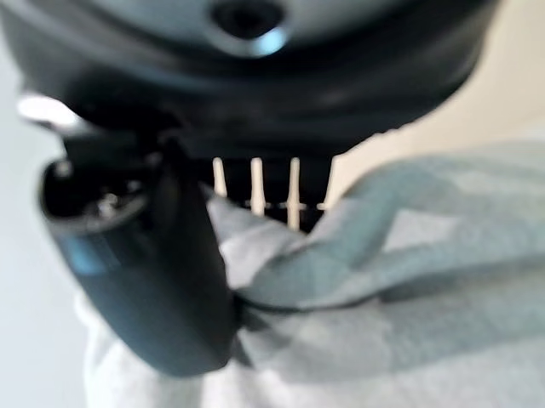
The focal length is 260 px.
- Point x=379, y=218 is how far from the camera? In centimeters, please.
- 9.4 cm
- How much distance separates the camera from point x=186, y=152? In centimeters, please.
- 7.2 cm
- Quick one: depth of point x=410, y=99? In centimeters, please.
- 6.1 cm
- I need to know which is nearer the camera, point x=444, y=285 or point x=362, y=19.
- Point x=362, y=19
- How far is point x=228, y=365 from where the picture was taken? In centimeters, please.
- 9.9 cm
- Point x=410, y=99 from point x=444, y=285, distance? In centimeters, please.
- 6.7 cm
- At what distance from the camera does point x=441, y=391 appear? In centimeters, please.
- 8.7 cm
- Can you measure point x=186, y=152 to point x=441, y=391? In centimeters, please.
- 11.4 cm
